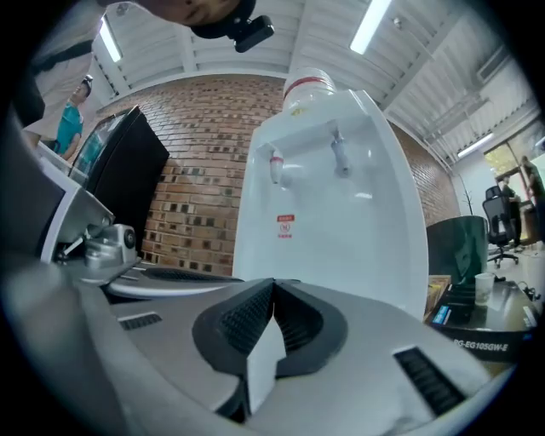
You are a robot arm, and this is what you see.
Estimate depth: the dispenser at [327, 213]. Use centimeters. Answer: Depth: 19 centimeters.
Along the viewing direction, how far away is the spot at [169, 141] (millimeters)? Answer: Maybe 705 millimeters.
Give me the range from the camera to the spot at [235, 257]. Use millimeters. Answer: Its depth is about 224 millimeters.
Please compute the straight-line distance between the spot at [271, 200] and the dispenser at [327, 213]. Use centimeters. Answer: Around 11 centimeters, point to point.
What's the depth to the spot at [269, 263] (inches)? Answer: Estimated at 9 inches.
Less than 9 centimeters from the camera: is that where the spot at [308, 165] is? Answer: No.
